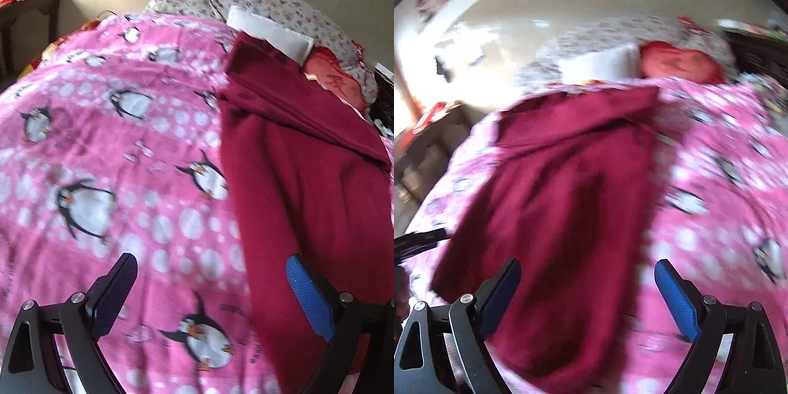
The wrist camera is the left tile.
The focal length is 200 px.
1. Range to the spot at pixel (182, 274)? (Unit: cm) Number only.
13.7
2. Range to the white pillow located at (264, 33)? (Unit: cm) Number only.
58.1
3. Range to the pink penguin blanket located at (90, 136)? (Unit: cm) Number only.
17.2
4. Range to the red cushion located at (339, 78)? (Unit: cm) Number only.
64.2
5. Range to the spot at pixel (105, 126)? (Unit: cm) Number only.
18.2
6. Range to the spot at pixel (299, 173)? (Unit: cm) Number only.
20.7
